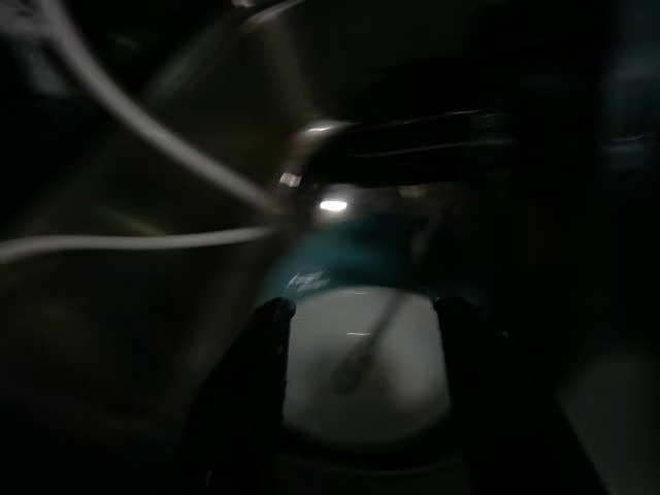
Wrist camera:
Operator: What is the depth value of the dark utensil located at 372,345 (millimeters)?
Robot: 280 mm
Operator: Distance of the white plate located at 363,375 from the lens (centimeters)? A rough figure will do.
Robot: 27 cm
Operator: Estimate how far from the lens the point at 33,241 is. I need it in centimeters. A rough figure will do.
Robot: 30 cm
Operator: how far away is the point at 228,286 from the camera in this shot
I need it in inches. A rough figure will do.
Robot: 17 in
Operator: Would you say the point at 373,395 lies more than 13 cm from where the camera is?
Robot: Yes
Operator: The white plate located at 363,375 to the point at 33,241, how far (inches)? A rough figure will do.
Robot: 10 in
